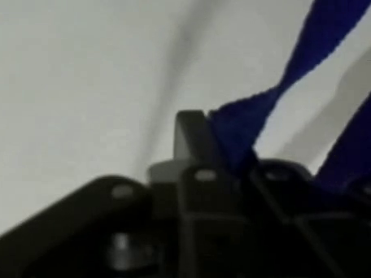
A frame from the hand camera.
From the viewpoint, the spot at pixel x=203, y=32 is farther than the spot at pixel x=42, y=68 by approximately eight centimetres.
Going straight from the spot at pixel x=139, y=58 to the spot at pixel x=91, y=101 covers six centimetres.
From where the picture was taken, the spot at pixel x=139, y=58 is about fifty centimetres away.
